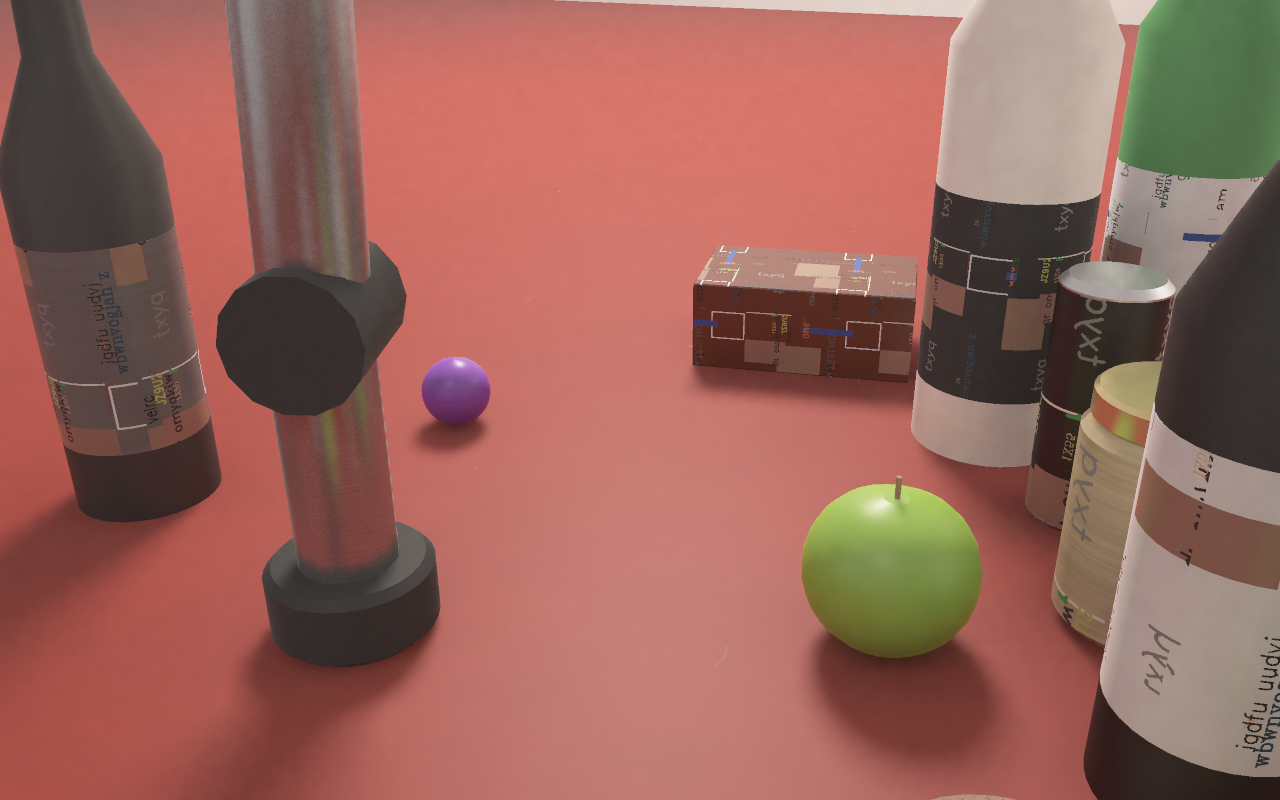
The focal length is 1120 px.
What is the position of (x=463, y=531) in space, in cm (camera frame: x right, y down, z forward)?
(-9.3, 6.9, 58.8)

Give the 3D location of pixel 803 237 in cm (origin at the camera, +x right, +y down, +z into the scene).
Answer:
(15.9, -15.8, 108.3)

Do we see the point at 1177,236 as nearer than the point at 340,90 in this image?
No

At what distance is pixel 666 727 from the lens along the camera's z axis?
0.448 meters

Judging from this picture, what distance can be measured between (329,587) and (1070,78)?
43.1cm

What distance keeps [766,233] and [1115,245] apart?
1.475 feet

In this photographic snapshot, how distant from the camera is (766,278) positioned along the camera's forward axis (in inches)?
30.52

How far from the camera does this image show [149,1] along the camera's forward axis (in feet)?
11.911

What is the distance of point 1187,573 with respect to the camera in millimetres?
353

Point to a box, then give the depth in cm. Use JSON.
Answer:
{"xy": [806, 313], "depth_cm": 75.6}

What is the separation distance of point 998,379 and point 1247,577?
0.294 meters

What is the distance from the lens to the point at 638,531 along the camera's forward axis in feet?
1.923

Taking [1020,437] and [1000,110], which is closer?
[1000,110]

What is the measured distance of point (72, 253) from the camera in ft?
1.765

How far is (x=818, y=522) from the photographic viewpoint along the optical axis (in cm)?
48.4

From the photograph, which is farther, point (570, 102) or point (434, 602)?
point (570, 102)

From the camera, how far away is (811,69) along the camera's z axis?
2.110 metres

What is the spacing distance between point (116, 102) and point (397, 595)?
280mm
